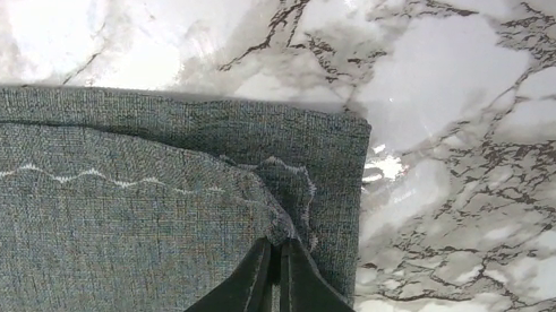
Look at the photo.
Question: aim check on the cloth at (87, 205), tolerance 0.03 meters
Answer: No

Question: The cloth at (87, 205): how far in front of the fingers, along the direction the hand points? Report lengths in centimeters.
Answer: 2.0 centimeters or so.

